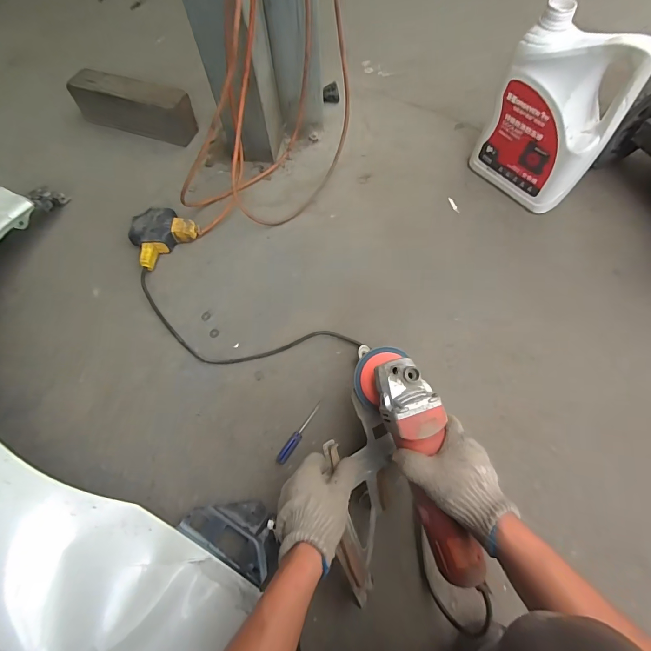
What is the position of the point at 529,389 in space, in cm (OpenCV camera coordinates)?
(35.9, 11.3, 65.4)

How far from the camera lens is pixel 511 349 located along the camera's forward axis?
69.9cm

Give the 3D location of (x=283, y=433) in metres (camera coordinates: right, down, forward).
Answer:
(-0.070, 0.179, 0.617)

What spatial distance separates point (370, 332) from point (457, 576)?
387 mm

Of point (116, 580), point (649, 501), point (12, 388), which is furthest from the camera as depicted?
point (12, 388)

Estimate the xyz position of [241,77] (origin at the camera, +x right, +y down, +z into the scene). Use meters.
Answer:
(-0.144, -0.424, 0.636)

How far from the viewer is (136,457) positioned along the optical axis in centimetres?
61.0

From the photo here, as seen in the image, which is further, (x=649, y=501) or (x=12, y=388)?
(x=12, y=388)

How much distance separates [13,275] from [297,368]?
0.552 m

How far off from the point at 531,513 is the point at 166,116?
1.052 m

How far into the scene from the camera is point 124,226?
810mm

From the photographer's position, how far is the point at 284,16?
66.8 centimetres

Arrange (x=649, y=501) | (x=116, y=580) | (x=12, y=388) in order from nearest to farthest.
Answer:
(x=116, y=580), (x=649, y=501), (x=12, y=388)

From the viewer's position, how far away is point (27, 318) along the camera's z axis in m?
0.660

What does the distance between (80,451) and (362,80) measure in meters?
1.035

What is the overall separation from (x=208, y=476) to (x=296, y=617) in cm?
29.8

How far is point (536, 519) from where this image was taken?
57.0 centimetres

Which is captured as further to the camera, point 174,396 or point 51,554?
point 174,396

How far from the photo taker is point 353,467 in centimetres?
48.6

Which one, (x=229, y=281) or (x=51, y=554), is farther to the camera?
(x=229, y=281)

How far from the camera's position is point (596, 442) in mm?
583

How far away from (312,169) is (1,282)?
2.107 feet

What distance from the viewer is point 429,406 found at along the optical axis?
1.406ft
